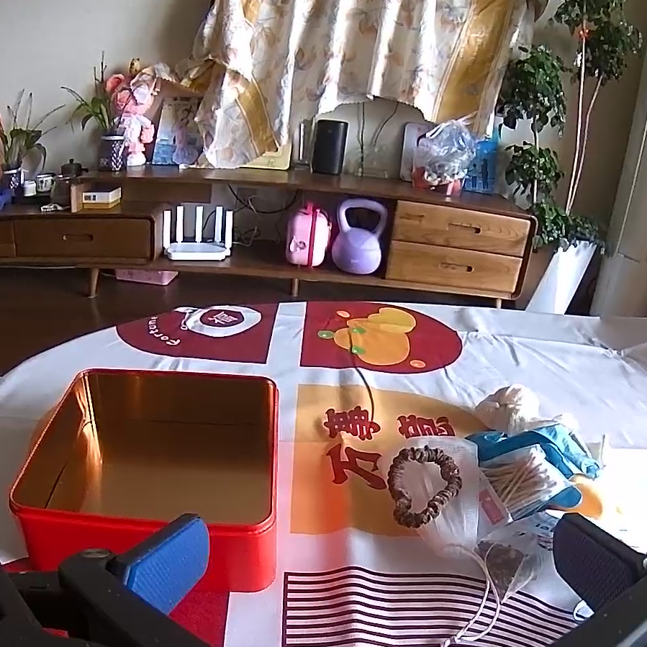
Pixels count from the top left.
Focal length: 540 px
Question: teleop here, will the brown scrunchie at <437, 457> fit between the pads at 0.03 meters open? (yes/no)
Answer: No

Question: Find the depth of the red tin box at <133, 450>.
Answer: 44.4 centimeters

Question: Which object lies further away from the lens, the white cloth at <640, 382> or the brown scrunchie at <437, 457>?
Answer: The white cloth

